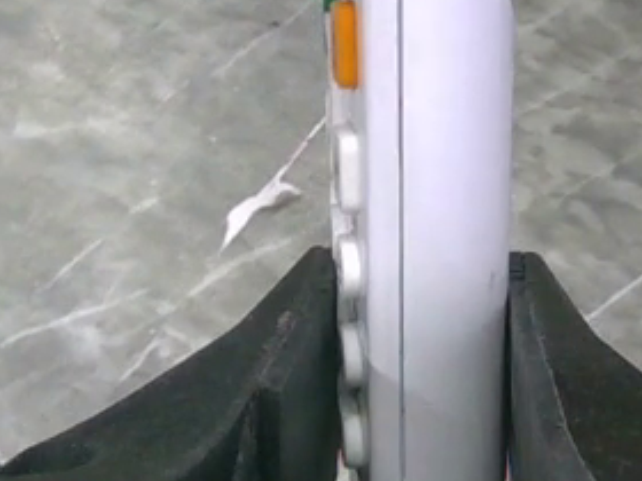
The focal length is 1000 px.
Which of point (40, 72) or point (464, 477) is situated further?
point (40, 72)

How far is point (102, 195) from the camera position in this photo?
0.372 m

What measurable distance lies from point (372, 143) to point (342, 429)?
38 mm

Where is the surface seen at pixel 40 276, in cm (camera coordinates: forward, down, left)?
(36.9, 1.1, 9.7)

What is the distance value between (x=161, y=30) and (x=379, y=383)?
0.951 ft

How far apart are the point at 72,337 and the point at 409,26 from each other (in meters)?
0.286

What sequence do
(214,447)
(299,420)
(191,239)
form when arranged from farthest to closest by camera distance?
(191,239)
(299,420)
(214,447)

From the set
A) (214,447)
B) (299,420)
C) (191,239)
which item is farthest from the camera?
(191,239)

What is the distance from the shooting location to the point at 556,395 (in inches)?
3.49

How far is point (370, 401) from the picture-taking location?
0.117m

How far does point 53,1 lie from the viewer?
386mm

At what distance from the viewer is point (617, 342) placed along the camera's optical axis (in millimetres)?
352

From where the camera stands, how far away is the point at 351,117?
10.8 centimetres

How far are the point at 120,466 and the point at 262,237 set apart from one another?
0.958 feet

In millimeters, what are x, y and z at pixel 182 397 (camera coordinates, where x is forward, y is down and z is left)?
(93, 14, 12)

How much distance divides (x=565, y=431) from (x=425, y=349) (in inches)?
1.34

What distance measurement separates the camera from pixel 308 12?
379 mm

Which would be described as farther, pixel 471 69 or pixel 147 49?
pixel 147 49

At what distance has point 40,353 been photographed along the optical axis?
1.196 ft

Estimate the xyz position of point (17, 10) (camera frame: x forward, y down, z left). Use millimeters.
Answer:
(386, -87, 113)

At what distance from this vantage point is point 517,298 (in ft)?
0.387

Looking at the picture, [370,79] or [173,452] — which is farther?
[370,79]

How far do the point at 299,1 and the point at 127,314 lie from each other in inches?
5.19
